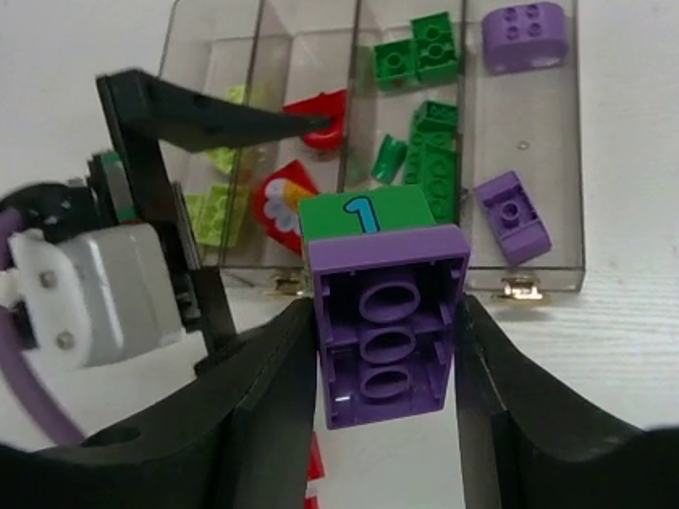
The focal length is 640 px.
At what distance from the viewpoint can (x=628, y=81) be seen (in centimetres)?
44.8

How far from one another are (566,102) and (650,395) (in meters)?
0.217

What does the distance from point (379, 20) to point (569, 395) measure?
471 mm

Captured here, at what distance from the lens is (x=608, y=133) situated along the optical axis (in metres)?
0.443

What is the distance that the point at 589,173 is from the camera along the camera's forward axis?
1.444ft

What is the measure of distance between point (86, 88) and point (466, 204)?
1.215 feet

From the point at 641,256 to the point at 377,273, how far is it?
34.4cm

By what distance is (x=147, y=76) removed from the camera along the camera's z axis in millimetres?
270

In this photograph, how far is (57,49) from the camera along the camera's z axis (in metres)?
0.626

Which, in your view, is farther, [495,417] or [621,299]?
[621,299]

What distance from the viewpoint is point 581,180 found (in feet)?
1.422

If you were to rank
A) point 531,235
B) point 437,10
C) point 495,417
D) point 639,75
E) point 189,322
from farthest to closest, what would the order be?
point 437,10
point 639,75
point 531,235
point 189,322
point 495,417

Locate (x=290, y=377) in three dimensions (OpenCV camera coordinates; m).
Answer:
(-0.008, 0.021, 0.111)

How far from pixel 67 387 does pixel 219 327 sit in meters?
0.263

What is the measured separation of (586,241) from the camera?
42.9 centimetres

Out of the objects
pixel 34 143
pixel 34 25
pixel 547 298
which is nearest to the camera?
pixel 547 298

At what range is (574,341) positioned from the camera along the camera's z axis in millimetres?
415

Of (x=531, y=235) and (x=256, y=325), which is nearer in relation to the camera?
(x=531, y=235)

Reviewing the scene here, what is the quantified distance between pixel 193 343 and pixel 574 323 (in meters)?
0.282

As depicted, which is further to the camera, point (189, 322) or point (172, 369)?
point (172, 369)

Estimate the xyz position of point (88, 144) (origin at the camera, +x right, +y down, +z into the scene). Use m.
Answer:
(-0.220, -0.097, 0.583)

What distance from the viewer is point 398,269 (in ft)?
0.439

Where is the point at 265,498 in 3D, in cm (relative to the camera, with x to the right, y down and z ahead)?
(-1.0, 3.5, 9.5)
